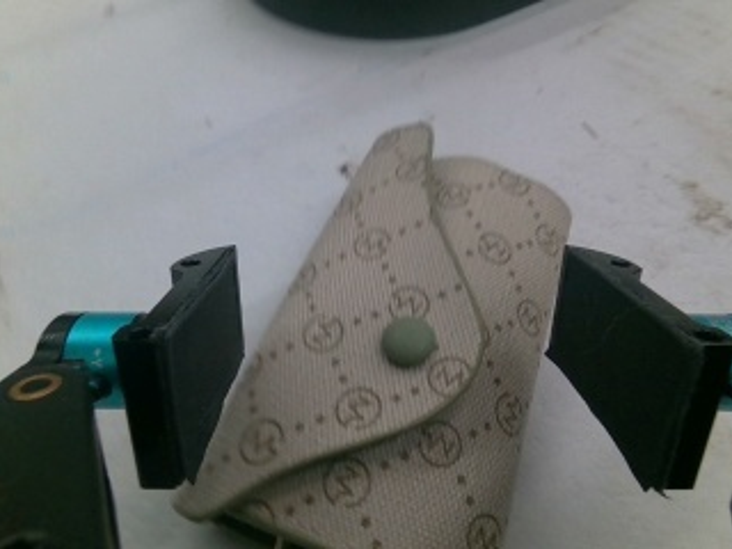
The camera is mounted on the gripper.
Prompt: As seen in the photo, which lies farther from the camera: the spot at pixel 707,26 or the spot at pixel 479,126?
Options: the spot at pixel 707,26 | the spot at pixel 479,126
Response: the spot at pixel 707,26

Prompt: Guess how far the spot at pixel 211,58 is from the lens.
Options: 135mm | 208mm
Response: 208mm

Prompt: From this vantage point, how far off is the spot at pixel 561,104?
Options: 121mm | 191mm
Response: 191mm

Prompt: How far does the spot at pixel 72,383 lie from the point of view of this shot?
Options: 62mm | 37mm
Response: 62mm

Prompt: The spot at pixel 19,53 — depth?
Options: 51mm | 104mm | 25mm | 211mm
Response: 211mm

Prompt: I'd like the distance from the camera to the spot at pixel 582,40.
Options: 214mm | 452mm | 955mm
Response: 214mm

